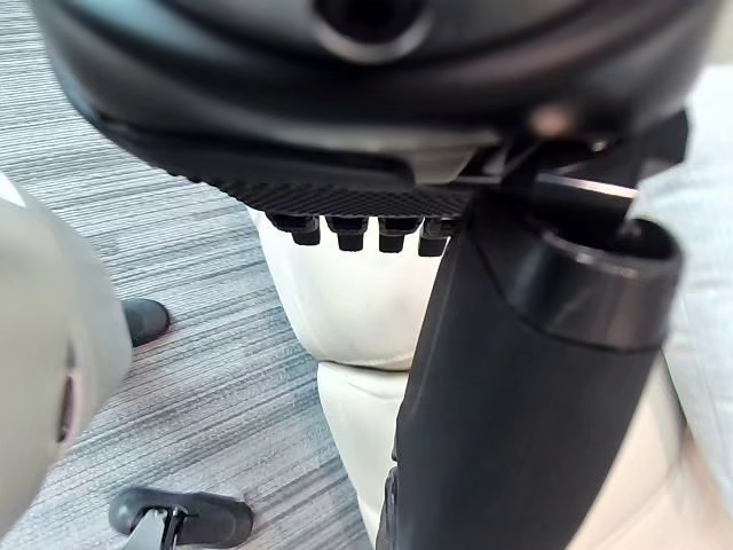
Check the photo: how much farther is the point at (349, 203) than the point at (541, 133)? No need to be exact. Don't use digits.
three centimetres

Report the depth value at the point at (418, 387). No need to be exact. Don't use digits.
seven centimetres

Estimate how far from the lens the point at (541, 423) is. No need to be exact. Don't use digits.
five centimetres

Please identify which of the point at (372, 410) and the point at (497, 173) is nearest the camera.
the point at (497, 173)

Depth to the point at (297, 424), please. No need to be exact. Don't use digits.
fifty-nine centimetres

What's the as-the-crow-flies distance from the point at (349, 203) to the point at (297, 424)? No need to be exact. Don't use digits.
fifty-nine centimetres

